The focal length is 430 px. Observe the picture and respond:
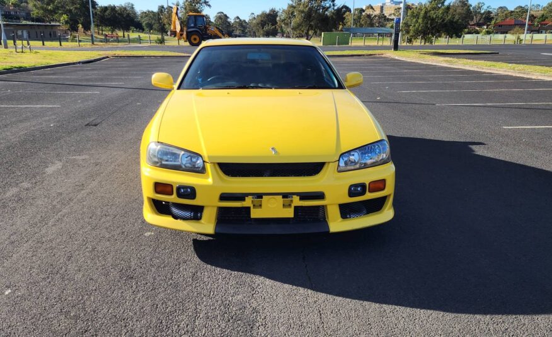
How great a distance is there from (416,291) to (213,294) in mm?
1244

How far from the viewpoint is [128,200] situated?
13.5 feet

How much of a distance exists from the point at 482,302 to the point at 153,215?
2.18m

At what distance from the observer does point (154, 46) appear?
48.5 m

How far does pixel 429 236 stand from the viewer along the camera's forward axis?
338cm

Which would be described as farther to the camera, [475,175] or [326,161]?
[475,175]

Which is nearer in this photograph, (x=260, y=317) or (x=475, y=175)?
(x=260, y=317)

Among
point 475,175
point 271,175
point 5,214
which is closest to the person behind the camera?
point 271,175

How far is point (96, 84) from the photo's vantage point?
45.1 ft

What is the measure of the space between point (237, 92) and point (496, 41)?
69.4 metres

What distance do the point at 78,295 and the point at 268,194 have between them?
1293 millimetres

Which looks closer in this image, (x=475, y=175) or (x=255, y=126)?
(x=255, y=126)

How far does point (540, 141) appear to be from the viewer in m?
6.33

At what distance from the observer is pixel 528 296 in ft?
8.53

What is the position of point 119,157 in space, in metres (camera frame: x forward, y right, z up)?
(5.48, -1.98, 0.14)

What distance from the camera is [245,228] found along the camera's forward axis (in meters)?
2.86

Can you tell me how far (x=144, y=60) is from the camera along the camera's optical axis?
26.5m

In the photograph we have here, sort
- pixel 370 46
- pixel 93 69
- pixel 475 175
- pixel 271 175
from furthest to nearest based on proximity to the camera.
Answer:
pixel 370 46, pixel 93 69, pixel 475 175, pixel 271 175

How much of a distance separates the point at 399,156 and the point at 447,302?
319 cm

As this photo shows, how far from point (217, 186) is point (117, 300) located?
894 millimetres

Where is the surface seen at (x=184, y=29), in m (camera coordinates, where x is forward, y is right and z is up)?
(38.78, -8.14, 12.45)

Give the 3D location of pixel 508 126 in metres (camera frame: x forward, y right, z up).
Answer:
(7.35, 3.95, 0.72)

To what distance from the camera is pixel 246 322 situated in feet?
7.78
